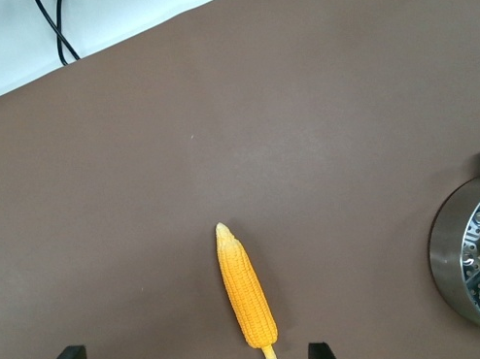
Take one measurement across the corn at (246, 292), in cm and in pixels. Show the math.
True size ≈ 4.7 cm
Opposite edges: (229, 300), (261, 287)
Apparent size = √((261 - 229)² + (300 - 287)²) = 35 px
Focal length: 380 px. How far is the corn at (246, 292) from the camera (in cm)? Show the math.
Distance = focal length × true size / apparent size = 380 × 4.7 / 35 = 51.0 cm
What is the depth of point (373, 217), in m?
0.545
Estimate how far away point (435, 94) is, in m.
0.540
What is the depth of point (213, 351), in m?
0.553
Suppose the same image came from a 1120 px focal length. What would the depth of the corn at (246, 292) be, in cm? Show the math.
Distance = focal length × true size / apparent size = 1120 × 4.7 / 35 = 150.4 cm
